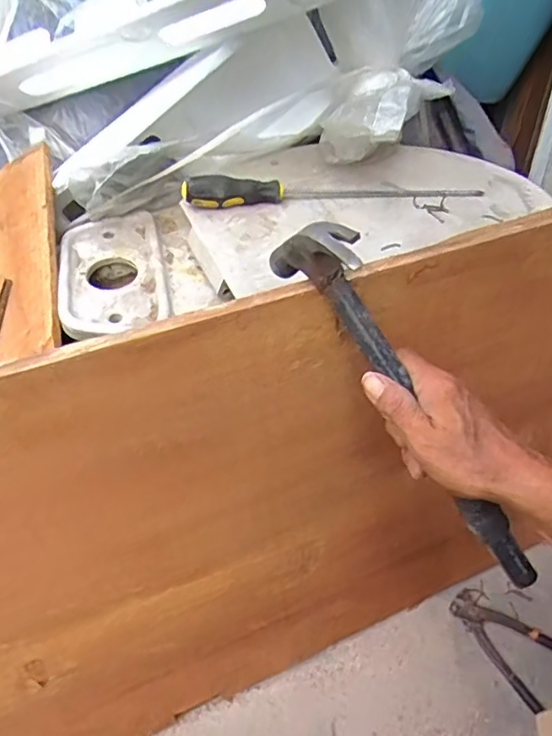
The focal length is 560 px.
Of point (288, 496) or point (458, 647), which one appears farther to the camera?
point (458, 647)

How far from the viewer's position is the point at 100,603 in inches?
19.49

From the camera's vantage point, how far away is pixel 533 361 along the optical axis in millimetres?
595

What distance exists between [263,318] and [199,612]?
0.319 m

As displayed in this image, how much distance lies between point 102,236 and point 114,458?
1.080ft

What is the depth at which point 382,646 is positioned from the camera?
709 mm

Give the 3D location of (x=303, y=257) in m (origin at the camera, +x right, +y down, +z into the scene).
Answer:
(0.020, -0.079, 0.403)

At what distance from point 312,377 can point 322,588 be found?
29.1 centimetres

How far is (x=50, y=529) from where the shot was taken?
43.6 cm

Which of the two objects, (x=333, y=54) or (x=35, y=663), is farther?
(x=333, y=54)

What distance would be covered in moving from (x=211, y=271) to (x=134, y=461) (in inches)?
8.74

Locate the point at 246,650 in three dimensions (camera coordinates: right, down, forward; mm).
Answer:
(-32, 312, 624)

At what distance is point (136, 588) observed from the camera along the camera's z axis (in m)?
0.504

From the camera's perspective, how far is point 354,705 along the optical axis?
66.6cm

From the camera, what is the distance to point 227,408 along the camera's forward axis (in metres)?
0.447

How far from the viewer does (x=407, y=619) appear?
0.734 meters

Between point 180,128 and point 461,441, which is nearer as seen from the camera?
point 461,441

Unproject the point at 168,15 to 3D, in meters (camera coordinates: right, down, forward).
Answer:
(-0.104, -0.340, 0.544)

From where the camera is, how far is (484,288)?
1.634 feet

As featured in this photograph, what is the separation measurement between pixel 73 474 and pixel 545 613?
63.9cm

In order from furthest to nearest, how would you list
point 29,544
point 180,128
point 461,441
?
point 180,128 > point 29,544 > point 461,441

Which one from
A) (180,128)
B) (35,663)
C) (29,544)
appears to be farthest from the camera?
(180,128)

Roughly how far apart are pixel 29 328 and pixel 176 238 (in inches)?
7.47
